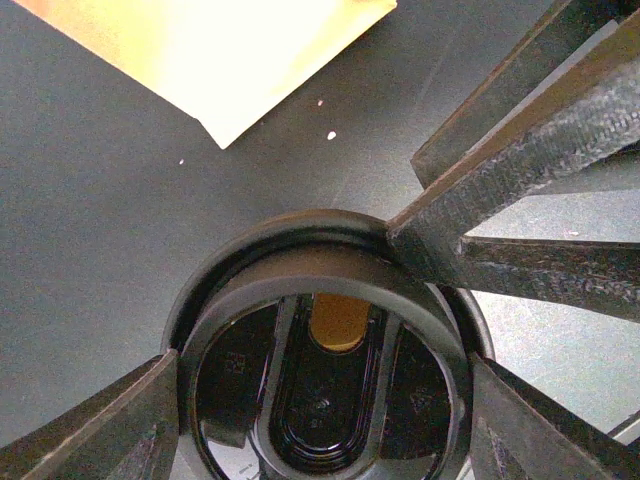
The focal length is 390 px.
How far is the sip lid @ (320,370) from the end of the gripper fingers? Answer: 4 mm.
